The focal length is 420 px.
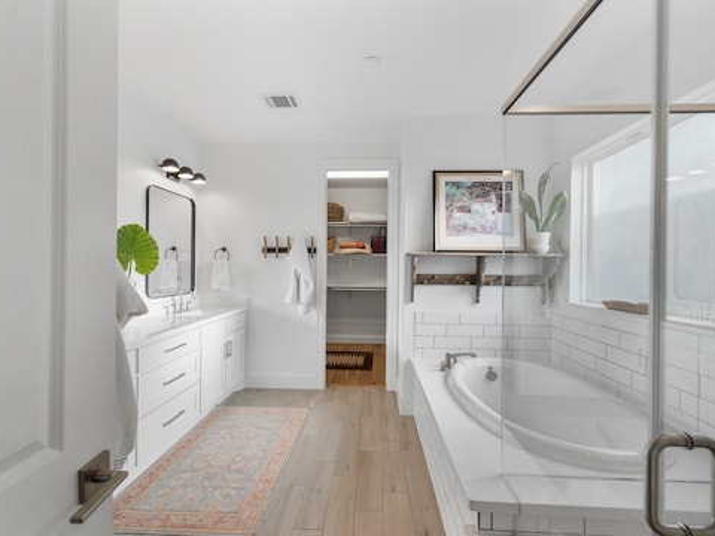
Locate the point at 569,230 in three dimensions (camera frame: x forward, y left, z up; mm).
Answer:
(1091, -554, 99)

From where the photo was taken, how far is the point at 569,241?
1.08 meters

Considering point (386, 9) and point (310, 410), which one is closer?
point (386, 9)

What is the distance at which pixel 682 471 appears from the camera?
28.1 inches

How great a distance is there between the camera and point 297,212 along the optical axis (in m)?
4.07

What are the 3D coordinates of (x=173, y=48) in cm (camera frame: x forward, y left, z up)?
(236, 102, 122)

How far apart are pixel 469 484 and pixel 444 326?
2.05 metres

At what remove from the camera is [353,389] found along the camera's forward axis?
4029 mm

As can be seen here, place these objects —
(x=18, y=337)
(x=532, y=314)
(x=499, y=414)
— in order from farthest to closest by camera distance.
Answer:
(x=499, y=414), (x=532, y=314), (x=18, y=337)

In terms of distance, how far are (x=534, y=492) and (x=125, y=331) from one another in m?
2.26

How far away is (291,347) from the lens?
4.07 meters

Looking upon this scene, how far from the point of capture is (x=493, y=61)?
250cm

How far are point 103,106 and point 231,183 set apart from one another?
3488 millimetres

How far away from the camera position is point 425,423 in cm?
260

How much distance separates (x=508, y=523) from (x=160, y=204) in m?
3.19

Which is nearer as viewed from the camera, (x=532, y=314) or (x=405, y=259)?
(x=532, y=314)

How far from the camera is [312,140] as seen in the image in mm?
4034

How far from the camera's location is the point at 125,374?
1242 mm

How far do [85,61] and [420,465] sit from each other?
99.7 inches

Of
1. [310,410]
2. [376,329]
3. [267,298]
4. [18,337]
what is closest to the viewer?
[18,337]

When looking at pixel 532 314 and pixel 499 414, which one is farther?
pixel 499 414

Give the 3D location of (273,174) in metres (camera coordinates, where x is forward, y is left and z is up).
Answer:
(4.09, 0.81, 0.90)

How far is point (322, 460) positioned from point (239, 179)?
8.92 ft
